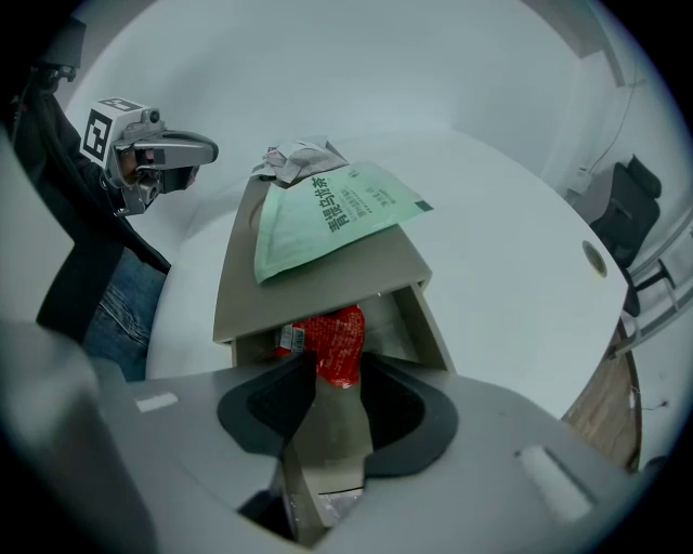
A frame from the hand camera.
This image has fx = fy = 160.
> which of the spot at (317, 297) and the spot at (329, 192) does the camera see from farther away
The spot at (329, 192).
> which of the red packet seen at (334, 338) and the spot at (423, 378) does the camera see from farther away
The red packet seen at (334, 338).
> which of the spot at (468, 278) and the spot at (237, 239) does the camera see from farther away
The spot at (468, 278).
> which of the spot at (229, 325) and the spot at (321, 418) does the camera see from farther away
The spot at (321, 418).
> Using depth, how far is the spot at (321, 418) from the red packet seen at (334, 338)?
2.5 inches.
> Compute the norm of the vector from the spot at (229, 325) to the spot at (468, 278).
7.5 inches.
